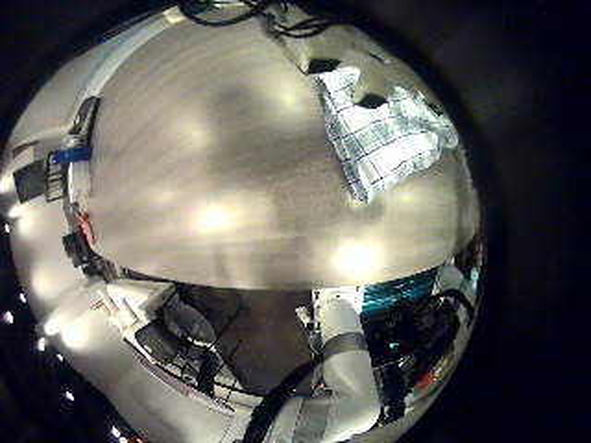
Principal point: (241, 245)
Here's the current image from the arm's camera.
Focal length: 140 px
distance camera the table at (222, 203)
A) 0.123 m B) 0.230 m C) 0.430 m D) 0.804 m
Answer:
B) 0.230 m
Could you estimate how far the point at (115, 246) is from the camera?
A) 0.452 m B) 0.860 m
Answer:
A) 0.452 m
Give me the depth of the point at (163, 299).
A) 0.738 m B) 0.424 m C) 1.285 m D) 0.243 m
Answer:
C) 1.285 m
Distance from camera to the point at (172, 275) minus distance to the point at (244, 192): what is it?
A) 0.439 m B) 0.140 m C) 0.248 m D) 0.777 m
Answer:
B) 0.140 m
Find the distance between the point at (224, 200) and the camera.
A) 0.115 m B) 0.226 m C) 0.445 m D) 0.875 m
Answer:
B) 0.226 m
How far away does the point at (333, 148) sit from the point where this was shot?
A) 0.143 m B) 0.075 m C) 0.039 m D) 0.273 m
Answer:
A) 0.143 m
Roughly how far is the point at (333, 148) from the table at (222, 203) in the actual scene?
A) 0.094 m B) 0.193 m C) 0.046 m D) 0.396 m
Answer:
B) 0.193 m
